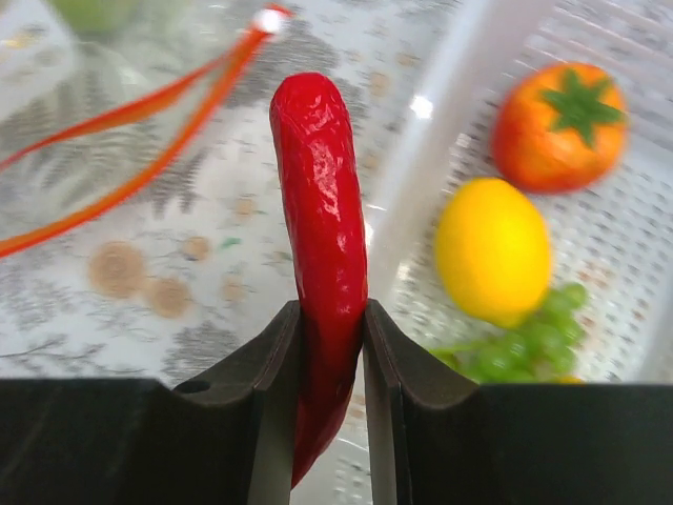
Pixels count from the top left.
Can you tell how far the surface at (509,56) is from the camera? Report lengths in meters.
0.302 meters
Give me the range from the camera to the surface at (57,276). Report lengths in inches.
11.1 inches
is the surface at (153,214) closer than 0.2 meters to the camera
nope
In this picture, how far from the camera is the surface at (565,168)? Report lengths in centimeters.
23.0 centimeters
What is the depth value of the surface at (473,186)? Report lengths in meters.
0.242 meters
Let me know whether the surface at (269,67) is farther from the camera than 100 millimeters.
yep
